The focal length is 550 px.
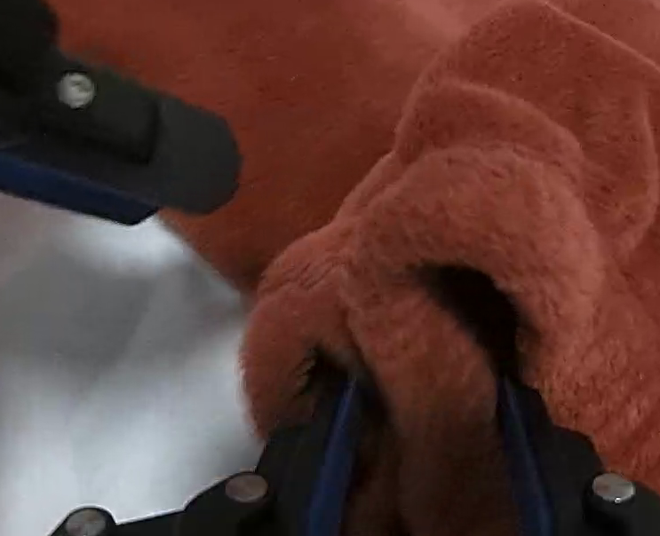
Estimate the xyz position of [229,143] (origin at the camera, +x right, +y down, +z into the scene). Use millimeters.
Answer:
(-20, -23, 102)

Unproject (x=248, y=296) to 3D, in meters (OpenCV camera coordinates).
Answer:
(-0.027, 0.009, 0.176)

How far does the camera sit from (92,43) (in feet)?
0.581

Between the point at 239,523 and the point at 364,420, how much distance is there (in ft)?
0.150

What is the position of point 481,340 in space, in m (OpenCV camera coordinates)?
(0.030, 0.015, 0.104)

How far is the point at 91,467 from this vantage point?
5.85 inches

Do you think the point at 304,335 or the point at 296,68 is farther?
the point at 296,68

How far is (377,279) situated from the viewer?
104mm

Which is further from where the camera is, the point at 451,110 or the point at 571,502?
the point at 451,110

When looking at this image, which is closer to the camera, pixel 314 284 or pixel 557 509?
pixel 557 509

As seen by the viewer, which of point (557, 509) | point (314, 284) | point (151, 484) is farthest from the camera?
point (151, 484)

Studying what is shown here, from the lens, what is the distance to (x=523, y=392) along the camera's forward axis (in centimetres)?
9.8

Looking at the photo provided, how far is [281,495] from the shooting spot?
79 mm

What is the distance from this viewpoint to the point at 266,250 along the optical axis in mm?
165

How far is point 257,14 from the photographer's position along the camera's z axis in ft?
0.580

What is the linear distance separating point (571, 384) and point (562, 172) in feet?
0.146

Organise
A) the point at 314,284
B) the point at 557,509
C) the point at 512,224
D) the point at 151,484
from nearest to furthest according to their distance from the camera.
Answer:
the point at 557,509, the point at 512,224, the point at 314,284, the point at 151,484

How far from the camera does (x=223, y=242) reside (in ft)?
0.560

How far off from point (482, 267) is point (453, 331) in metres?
0.015

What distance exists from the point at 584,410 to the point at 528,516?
0.098 feet

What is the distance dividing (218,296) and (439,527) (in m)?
0.103

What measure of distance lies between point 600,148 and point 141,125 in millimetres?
98

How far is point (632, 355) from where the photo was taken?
103mm
